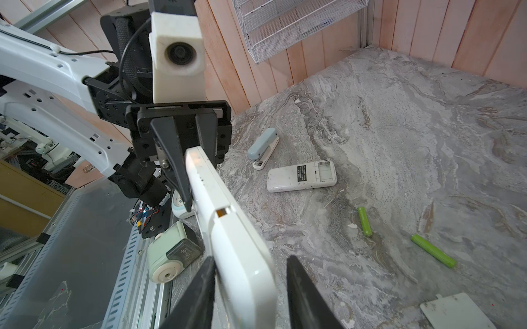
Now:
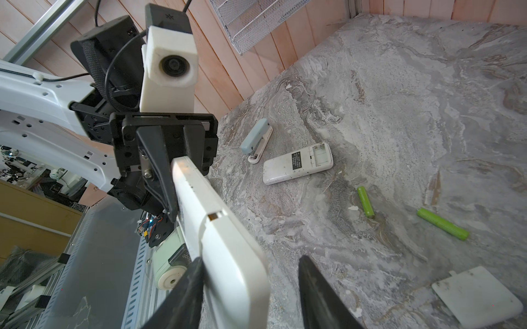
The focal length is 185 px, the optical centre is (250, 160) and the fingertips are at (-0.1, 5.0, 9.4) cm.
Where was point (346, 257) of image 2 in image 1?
[343, 271]
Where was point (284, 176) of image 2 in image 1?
[288, 186]
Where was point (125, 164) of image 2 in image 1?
[144, 155]
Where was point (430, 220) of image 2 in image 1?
[422, 246]
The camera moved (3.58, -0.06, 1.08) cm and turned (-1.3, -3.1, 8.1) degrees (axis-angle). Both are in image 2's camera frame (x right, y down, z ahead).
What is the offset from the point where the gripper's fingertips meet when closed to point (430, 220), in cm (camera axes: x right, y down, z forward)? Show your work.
Match in image 1: (422, 246)
Lens distortion: small
Corrected for the turn = (422, 246) rotated by (1.3, 3.1, -8.1) degrees = (451, 219)
Shift in x = 451 - 430 = 21 px
Pixels from centre = 451 - 250 = 201 px
Depth = (focal length · move right - pixels from centre · move ahead) / shift = (185 · 3.58 - 201 · 1.08) / 21 = (662.3 - 217.08) / 21 = 445.22 / 21 = 21.2 cm
Right of the camera ≈ 20.8 cm
Down from the camera ≈ 6.5 cm
Offset = (right, down, depth) - fingertips = (20.8, 6.5, 21.2) - (-0.1, 5.0, 9.4) = (20.9, 1.5, 11.8) cm
Is that point where the fingertips would close? no
